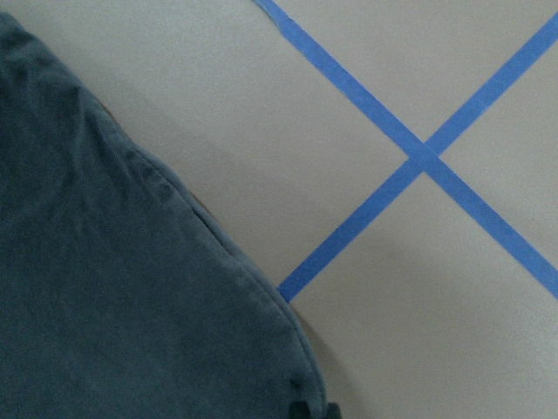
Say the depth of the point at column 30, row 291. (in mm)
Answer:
Somewhere near 223mm.
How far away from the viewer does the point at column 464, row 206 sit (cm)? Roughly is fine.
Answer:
About 20cm.
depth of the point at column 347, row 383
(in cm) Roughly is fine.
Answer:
Estimated at 21cm.
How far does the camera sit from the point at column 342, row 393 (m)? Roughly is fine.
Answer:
Roughly 0.21m.
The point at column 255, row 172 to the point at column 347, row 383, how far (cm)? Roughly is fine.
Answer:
Close to 12cm.
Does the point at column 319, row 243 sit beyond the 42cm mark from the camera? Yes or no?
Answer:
no
